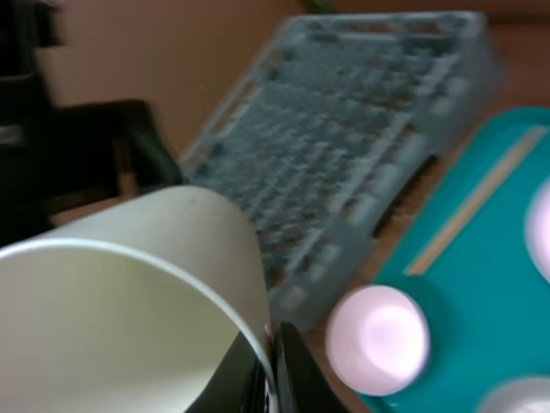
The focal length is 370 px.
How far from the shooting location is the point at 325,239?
19.33 inches

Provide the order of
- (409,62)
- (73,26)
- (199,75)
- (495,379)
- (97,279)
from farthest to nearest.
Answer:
(199,75) > (73,26) > (409,62) > (495,379) > (97,279)

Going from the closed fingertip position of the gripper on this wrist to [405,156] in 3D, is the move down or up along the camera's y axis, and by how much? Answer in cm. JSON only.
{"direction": "up", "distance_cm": 10.2}

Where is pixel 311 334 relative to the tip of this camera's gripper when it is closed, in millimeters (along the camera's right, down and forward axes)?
(53, 148, 439)

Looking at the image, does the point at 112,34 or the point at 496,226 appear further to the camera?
the point at 112,34

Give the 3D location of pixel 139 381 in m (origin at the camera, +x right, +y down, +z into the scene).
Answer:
(-0.042, 0.054, 0.115)

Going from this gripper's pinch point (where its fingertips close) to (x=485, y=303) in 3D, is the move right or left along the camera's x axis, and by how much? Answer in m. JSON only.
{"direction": "right", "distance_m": 0.233}

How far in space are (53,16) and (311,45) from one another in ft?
2.336

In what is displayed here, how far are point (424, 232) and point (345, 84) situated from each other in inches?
13.70

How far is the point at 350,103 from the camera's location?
26.86 inches

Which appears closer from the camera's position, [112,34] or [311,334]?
[311,334]

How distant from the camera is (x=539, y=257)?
0.382m

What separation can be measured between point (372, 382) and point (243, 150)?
1.880 ft

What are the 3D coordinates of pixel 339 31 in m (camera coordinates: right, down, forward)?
(0.129, -0.350, 0.742)

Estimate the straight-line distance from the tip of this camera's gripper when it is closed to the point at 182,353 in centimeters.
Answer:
4.4

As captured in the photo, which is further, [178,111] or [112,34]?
[178,111]

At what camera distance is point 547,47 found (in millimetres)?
512

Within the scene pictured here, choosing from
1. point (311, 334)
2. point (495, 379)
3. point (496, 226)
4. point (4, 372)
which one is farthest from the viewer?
point (311, 334)

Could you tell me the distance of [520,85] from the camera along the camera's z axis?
51.0 cm

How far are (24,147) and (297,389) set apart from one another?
19.9 cm

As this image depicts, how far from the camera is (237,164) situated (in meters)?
0.840

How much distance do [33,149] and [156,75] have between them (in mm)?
704

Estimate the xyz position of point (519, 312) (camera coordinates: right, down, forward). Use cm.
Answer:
(25.3, 10.9, 38.6)

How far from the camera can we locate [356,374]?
43.1cm

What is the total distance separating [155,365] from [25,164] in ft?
0.465

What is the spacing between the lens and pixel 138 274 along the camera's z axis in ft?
0.417

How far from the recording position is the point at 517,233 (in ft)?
1.387
